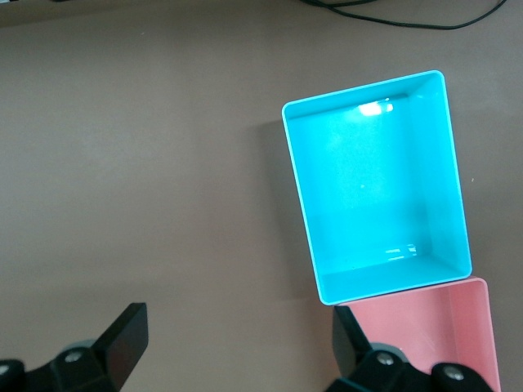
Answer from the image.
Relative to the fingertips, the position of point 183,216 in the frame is higher.
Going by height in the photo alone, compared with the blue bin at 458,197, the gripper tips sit lower.
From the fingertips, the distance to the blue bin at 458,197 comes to 43.8 cm.
